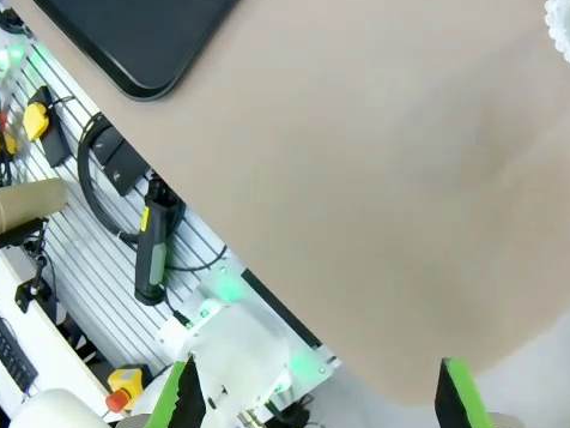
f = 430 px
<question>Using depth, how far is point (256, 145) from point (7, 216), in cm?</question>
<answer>48.6 centimeters</answer>
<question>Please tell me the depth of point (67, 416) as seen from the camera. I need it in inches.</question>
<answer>14.4 inches</answer>
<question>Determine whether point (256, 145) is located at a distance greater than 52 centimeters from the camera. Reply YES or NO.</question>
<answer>NO</answer>
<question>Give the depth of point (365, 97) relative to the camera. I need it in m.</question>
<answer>0.367 meters</answer>
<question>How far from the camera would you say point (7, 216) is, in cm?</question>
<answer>62.3 centimeters</answer>
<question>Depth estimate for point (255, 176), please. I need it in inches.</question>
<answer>16.8 inches</answer>
